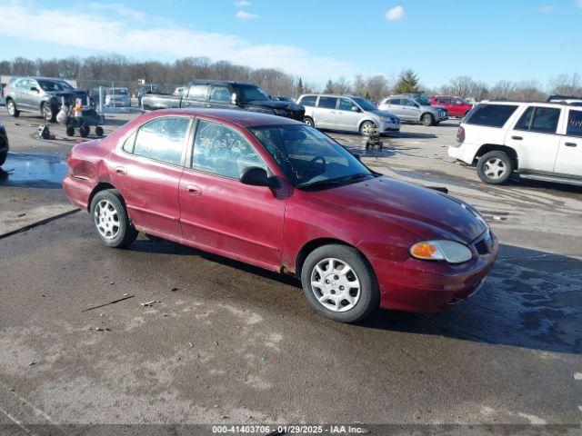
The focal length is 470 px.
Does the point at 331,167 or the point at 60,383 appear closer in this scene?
the point at 60,383

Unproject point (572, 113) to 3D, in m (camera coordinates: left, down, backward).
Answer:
(-5.74, -2.14, -9.66)

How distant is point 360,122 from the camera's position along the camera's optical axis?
19.6 meters

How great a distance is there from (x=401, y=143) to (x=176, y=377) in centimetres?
1628

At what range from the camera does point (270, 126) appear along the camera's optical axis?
15.6 feet

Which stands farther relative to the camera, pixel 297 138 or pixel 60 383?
pixel 297 138

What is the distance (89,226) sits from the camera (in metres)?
6.31

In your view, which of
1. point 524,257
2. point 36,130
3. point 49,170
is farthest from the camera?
point 36,130

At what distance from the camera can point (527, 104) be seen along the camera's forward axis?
10.2m

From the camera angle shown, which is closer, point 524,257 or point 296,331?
point 296,331

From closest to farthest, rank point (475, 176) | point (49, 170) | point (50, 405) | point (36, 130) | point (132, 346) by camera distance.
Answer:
point (50, 405), point (132, 346), point (49, 170), point (475, 176), point (36, 130)

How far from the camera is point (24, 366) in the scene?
3203 millimetres

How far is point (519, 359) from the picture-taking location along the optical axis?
11.6ft

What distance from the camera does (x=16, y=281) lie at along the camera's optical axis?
4535mm

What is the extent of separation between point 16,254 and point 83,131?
1075cm

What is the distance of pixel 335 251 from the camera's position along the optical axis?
3811 millimetres

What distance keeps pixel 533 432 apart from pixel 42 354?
10.6ft

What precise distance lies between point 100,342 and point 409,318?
253cm

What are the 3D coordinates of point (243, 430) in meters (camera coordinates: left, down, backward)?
(0.27, 1.21, -2.70)

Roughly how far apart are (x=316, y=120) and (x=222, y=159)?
1635 cm

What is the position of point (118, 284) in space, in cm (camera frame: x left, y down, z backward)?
(165, 64, -454)

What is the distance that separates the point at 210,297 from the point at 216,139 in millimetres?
1531

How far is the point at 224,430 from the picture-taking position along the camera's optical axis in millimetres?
2697
